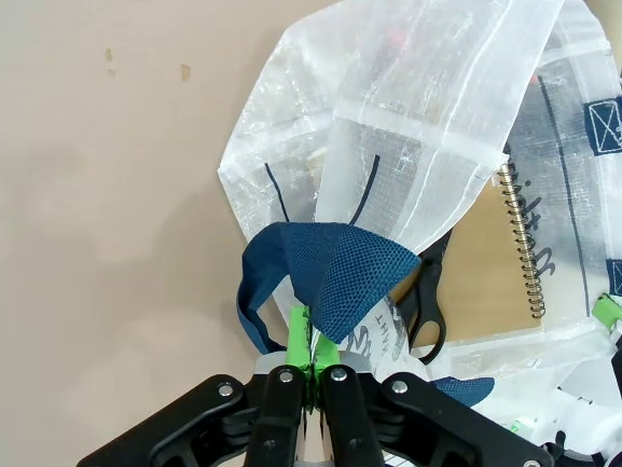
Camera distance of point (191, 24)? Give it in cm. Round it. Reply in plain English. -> Depth: 26 cm.
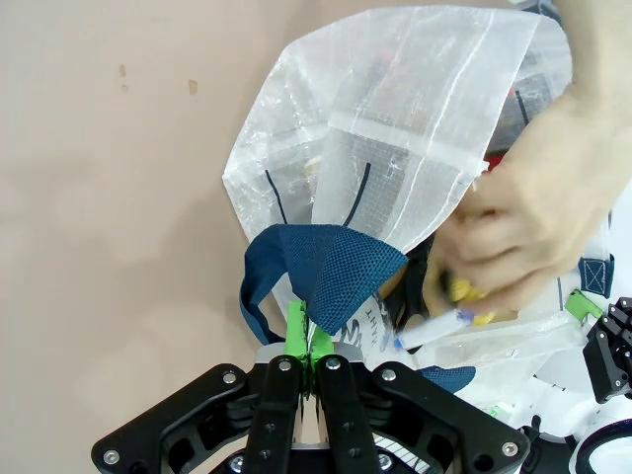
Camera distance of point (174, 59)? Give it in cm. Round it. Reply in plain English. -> Depth: 24 cm.
